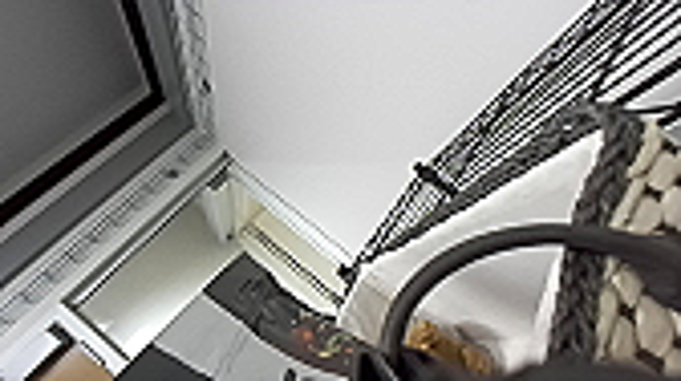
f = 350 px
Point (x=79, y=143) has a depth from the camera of 5 ft.
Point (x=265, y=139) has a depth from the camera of 4 ft.
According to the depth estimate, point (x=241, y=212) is 8 ft from the camera.
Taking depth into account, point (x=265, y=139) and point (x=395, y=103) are 2 ft apart.
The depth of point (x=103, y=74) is 5 ft.
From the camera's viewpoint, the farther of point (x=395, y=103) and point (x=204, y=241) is point (x=204, y=241).
